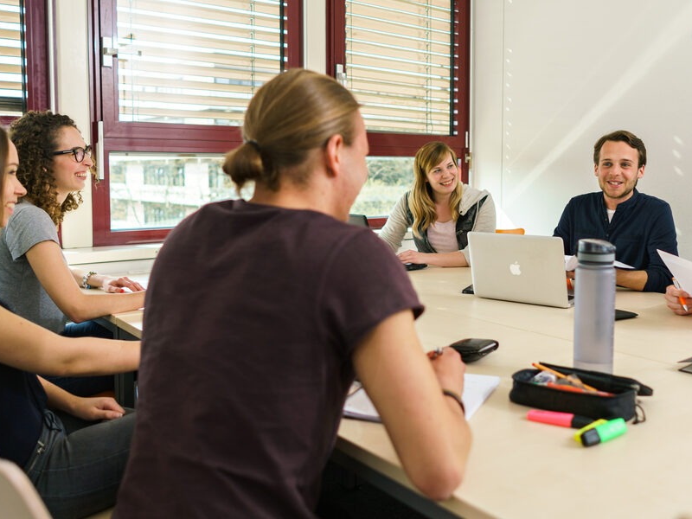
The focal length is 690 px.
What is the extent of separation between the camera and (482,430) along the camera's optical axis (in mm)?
1156

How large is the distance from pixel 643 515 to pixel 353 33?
159 inches

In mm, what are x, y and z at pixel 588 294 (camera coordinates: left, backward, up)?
(-486, -1352, -70)

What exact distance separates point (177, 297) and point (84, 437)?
0.65 m

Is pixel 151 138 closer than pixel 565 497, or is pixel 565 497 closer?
pixel 565 497

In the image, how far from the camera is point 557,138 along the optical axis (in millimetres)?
4373

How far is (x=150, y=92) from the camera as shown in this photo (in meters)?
3.77

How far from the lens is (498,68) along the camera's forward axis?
4.84 metres

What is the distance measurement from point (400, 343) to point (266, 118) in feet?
1.36

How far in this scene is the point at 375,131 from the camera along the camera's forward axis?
467 cm

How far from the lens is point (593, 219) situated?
3157 millimetres

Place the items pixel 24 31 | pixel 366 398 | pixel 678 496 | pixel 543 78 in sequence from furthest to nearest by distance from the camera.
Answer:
pixel 543 78
pixel 24 31
pixel 366 398
pixel 678 496

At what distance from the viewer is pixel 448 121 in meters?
5.04

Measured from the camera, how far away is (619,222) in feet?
10.0

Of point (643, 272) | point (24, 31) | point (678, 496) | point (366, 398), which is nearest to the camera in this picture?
point (678, 496)

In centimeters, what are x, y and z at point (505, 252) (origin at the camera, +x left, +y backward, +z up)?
(-54, -229, 3)

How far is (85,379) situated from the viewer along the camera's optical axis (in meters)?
2.28

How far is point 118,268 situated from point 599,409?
9.40 ft

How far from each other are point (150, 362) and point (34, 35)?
2.95 meters

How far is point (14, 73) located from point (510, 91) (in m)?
3.05

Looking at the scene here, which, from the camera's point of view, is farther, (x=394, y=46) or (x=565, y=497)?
(x=394, y=46)

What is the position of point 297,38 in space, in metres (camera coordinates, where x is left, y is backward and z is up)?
(0.29, -4.24, 1.35)
